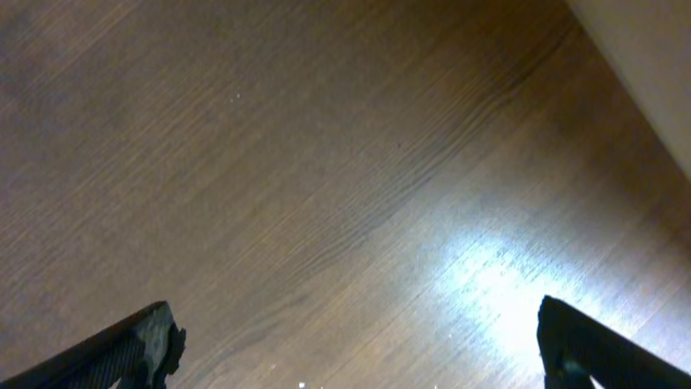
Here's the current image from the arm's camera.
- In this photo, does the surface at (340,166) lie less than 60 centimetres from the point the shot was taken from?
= yes
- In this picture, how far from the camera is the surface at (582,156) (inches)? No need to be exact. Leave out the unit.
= 14
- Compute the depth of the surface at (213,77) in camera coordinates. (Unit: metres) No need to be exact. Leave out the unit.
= 0.30
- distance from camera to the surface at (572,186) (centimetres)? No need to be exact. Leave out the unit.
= 35
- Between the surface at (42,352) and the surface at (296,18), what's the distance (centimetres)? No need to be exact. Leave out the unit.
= 36
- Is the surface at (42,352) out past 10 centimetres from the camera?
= yes
